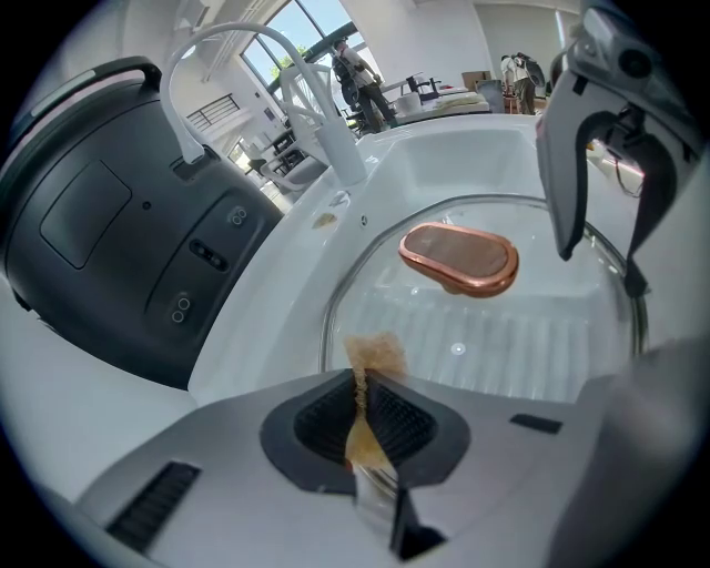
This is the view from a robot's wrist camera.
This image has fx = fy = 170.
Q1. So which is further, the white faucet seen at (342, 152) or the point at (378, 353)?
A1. The white faucet seen at (342, 152)

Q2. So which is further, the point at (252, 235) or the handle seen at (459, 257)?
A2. The point at (252, 235)

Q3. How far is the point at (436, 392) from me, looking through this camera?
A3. 6.7 cm

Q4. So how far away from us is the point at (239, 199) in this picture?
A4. 32.9 cm

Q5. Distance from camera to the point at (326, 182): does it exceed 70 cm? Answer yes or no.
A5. No

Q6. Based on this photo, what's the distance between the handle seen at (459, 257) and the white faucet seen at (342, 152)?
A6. 28.3 cm

